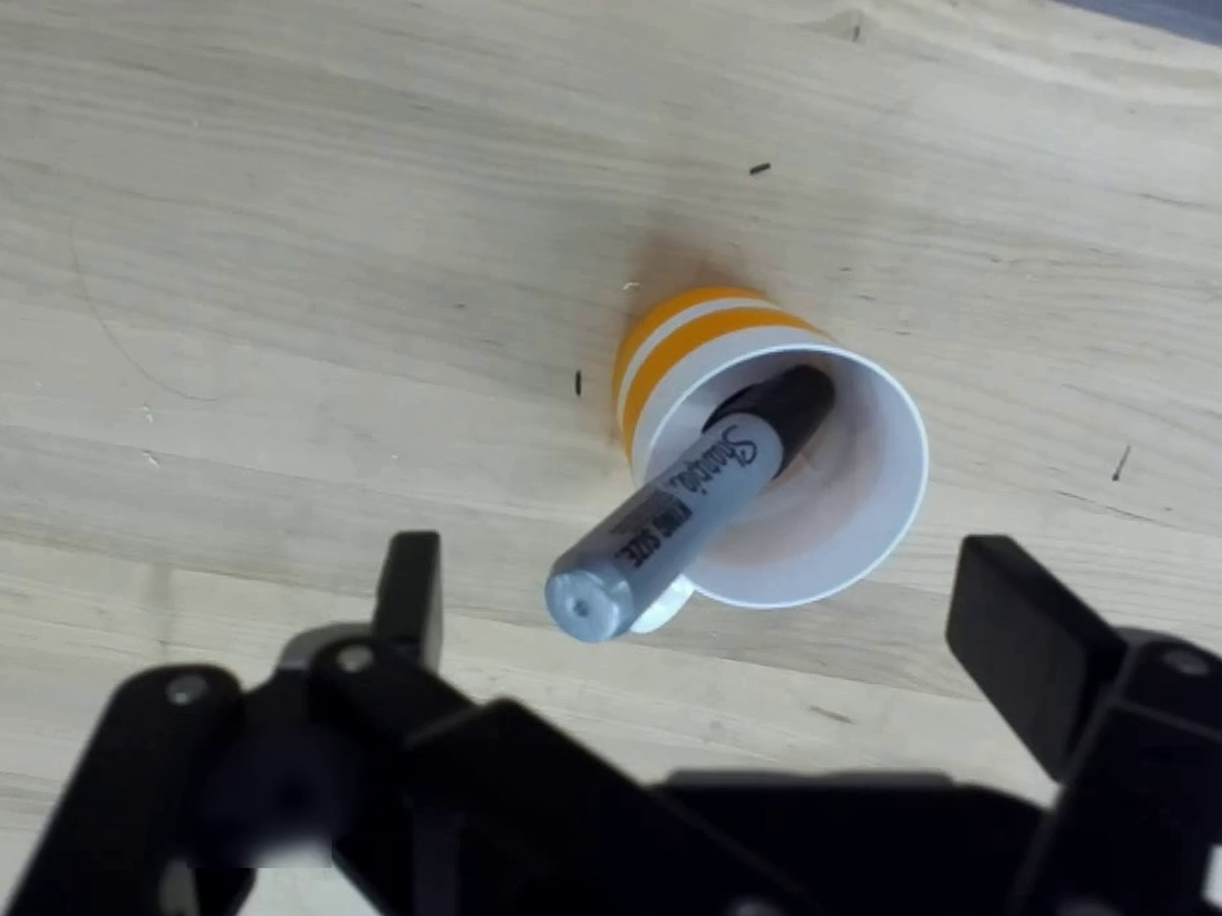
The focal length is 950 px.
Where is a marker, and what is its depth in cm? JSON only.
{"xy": [635, 552], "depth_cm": 19.8}
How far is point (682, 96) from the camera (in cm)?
28.1
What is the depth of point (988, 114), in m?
0.29
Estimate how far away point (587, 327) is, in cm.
30.6
